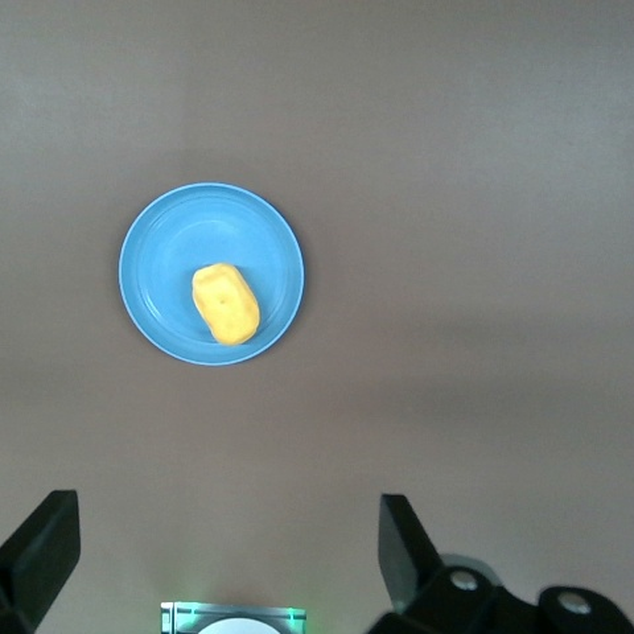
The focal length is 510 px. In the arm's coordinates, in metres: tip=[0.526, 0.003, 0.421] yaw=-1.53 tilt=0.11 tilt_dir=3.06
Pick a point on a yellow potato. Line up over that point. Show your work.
Yellow potato: pixel (225, 300)
Spot straight below the gripper: (258, 290)
Gap right in the image ≈ -0.033 m
Gap up in the image ≈ -0.004 m
Image right, in the arm's axes = (cos(yaw), sin(yaw)) = (cos(-1.53), sin(-1.53)) = (0.041, -0.999)
Image up, in the arm's axes = (-sin(yaw), cos(yaw)) = (0.999, 0.041)
Move = gap right × image right + gap up × image up = -0.033 × (0.041, -0.999) + (-0.004) × (0.999, 0.041) = (-0.005, 0.033) m
New position = tip + move = (0.526, 0.003) + (-0.005, 0.033) = (0.521, 0.036) m
Length of the move = √((-0.005)² + 0.033²) = 0.033 m
Already lined up (within 0.02 m)? 0.033 ≥ 0.02, so no
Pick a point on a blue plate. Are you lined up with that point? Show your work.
Blue plate: pixel (201, 225)
Spot straight below the gripper: (258, 290)
Gap right in the image ≈ -0.060 m
Gap up in the image ≈ 0.072 m
Image right, in the arm's axes = (cos(yaw), sin(yaw)) = (cos(-1.53), sin(-1.53)) = (0.041, -0.999)
Image up, in the arm's axes = (-sin(yaw), cos(yaw)) = (0.999, 0.041)
Move = gap right × image right + gap up × image up = -0.060 × (0.041, -0.999) + 0.072 × (0.999, 0.041) = (0.069, 0.063) m
New position = tip + move = (0.526, 0.003) + (0.069, 0.063) = (0.595, 0.066) m
Length of the move = √(0.069² + 0.063²) = 0.093 m
Lined up (within 0.02 m)? 0.093 ≥ 0.02, so no
